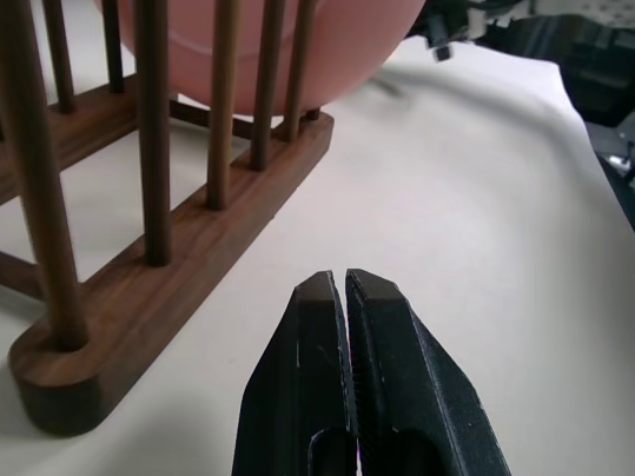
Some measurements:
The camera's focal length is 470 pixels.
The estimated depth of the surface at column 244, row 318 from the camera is 6.3 inches.
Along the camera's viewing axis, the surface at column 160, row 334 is 5.1 inches out.
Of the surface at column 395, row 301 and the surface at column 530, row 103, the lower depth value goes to the surface at column 395, row 301.
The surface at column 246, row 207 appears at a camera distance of 6.8 inches.
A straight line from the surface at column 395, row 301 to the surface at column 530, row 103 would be 16.7 inches long.
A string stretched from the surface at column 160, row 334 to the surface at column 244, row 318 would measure 1.4 inches.
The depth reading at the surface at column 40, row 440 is 4.4 inches.
